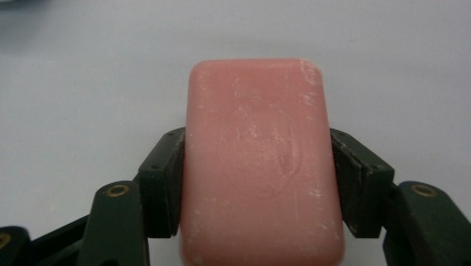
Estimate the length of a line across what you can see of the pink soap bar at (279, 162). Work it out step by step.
Physical size ≈ 4.8 cm
Edge pixels: (184, 162), (332, 162)
Size in pixels = 332 − 184 = 148 px
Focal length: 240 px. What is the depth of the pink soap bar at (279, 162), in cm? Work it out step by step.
Distance from the camera = focal length × physical size ÷ size in pixels = 240 × 4.8 ÷ 148 = 7.8 cm
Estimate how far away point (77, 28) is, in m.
0.157
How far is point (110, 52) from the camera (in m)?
0.149
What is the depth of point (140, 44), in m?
0.150
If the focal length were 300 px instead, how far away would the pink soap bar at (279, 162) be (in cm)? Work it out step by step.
Distance from the camera = focal length × physical size ÷ size in pixels = 300 × 4.8 ÷ 148 = 9.7 cm
